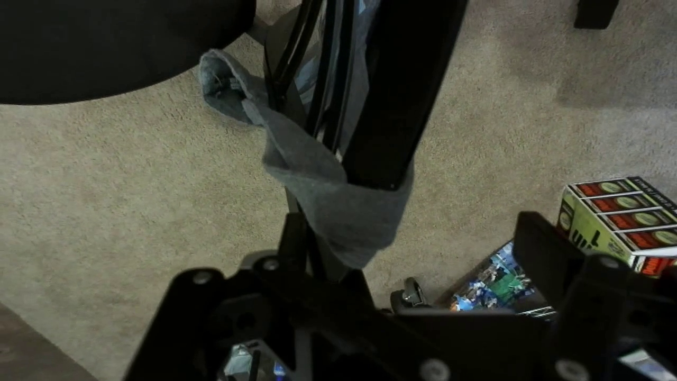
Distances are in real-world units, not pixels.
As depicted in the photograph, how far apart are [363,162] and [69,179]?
1.281 metres

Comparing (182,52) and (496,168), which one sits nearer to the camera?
(182,52)

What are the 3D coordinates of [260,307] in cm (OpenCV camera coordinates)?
(-2.4, 3.4, 11.4)

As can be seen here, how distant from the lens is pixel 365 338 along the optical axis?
0.260 ft

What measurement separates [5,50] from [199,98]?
534 millimetres

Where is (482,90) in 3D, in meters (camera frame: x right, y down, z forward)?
(0.374, -0.267, 1.027)

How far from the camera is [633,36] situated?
96.2cm

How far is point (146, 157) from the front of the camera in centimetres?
111.0

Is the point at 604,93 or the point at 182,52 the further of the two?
the point at 604,93

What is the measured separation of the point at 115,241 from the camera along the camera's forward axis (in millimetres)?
1278

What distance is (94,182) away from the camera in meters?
1.153

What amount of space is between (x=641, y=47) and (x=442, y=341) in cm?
121.9

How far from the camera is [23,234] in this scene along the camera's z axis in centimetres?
125.3

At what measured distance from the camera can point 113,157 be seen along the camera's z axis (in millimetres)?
1110

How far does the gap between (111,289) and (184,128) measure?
2.434 ft

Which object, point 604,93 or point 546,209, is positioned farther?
point 546,209

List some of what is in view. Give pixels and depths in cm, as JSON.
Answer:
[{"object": "printed box", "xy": [597, 227], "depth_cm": 106.2}, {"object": "strap", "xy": [349, 212], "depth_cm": 15.2}]

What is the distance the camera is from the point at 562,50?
97.5 centimetres
